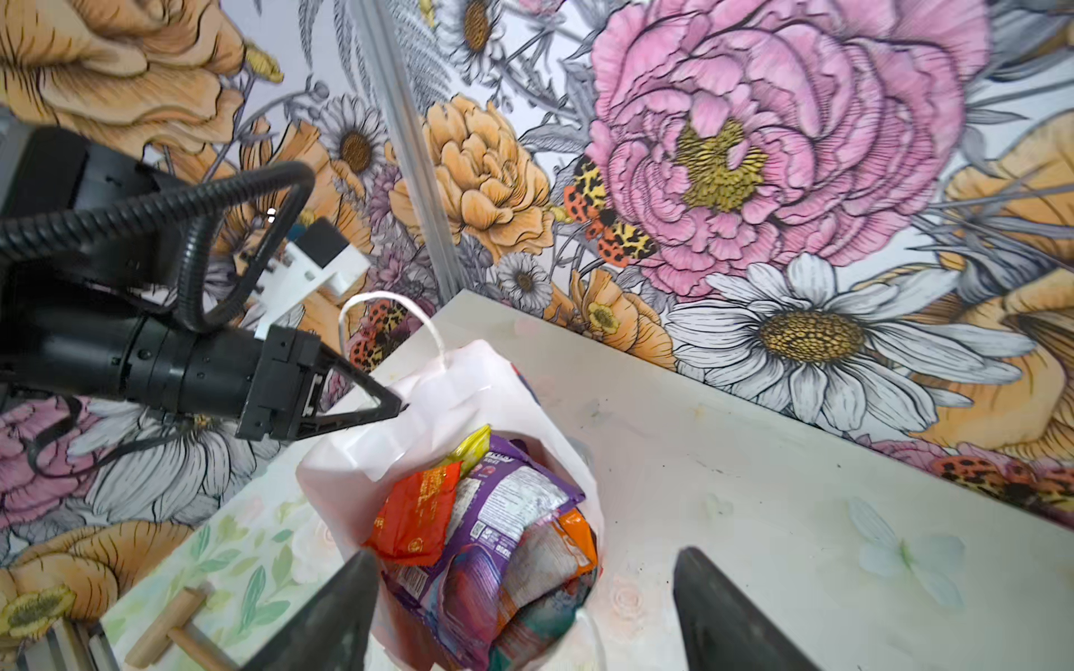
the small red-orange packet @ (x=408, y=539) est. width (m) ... 0.059
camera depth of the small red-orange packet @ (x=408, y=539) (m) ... 0.307
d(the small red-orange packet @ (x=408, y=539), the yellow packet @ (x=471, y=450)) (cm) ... 10.7
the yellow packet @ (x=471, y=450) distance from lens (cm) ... 39.6
